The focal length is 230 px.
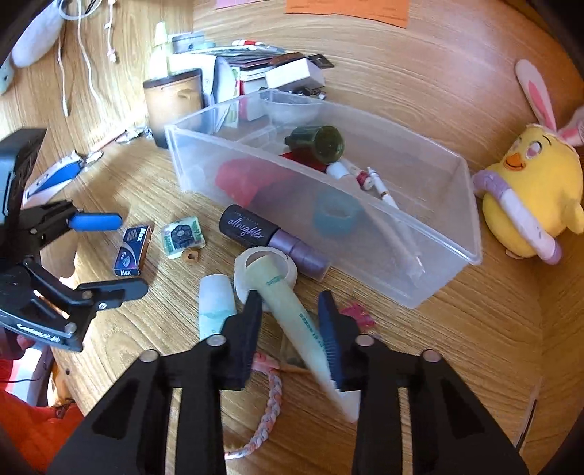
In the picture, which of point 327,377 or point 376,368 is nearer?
point 376,368

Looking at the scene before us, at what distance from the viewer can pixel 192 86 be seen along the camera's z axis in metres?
0.24

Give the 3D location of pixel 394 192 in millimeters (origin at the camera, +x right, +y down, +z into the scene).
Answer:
(126, -60, 241)

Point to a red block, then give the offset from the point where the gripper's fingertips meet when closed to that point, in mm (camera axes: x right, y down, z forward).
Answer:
(244, 179), offset (-33, -83, 29)

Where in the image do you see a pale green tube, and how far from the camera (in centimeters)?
(288, 303), 12.0 centimeters

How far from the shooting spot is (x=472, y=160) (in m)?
0.26

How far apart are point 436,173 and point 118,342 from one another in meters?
0.34

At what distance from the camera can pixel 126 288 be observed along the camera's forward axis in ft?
0.41

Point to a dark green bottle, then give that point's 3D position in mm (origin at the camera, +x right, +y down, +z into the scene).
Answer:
(321, 142), at (35, -106, 220)

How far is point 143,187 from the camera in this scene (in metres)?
0.23

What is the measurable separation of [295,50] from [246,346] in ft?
1.45

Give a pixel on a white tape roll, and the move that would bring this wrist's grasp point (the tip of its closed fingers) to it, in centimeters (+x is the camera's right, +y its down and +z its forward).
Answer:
(241,282), offset (-2.9, -1.3, 0.5)

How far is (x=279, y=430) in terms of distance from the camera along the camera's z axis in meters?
0.10

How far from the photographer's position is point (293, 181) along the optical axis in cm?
13.2

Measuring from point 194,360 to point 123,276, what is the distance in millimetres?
141

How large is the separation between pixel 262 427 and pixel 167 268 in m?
0.14

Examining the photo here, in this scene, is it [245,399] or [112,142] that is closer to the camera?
[245,399]

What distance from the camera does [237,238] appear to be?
0.546ft

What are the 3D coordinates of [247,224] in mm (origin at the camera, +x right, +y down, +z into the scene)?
(-30, -13, 162)

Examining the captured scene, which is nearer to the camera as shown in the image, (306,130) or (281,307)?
(281,307)

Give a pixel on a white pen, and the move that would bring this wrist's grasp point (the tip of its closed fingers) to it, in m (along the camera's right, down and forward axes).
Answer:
[394,219], offset (0.054, -0.049, -0.022)

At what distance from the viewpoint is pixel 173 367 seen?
0.06 meters

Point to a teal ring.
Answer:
[335,215]
